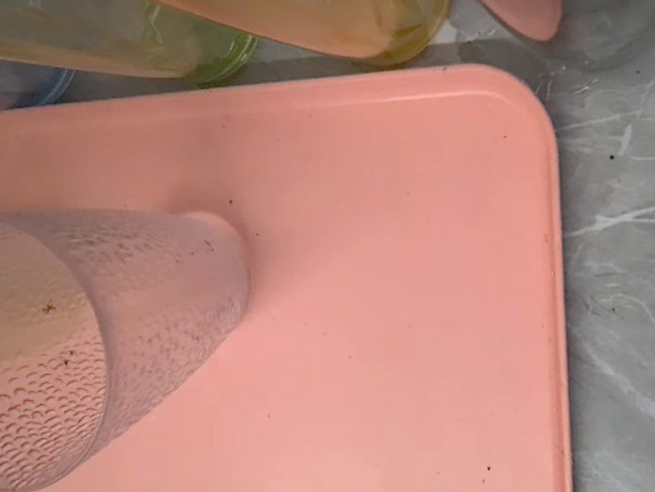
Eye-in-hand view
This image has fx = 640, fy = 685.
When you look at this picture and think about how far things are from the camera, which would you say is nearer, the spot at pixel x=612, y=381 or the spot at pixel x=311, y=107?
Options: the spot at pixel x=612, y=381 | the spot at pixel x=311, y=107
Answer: the spot at pixel x=612, y=381
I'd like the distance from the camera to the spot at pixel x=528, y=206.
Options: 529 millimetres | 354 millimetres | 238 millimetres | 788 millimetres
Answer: 238 millimetres
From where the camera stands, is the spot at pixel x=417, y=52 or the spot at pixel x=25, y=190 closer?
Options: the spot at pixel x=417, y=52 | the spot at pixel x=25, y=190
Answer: the spot at pixel x=417, y=52
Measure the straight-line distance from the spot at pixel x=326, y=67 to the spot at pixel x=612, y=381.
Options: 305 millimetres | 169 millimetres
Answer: 169 millimetres
